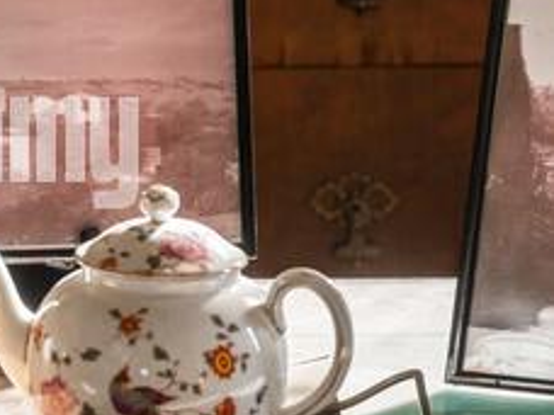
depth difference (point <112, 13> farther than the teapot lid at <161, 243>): 0.28 m
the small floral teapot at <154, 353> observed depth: 1.23 m
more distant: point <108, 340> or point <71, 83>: point <71, 83>
